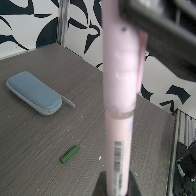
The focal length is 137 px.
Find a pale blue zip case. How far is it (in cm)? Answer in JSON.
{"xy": [33, 95], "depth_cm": 41.1}
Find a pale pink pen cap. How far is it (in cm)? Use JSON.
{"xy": [121, 58], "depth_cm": 4.1}
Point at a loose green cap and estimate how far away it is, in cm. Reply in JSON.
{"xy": [69, 154], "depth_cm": 36.0}
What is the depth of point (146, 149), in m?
0.47
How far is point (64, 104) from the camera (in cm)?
47.5
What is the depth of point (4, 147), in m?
0.33
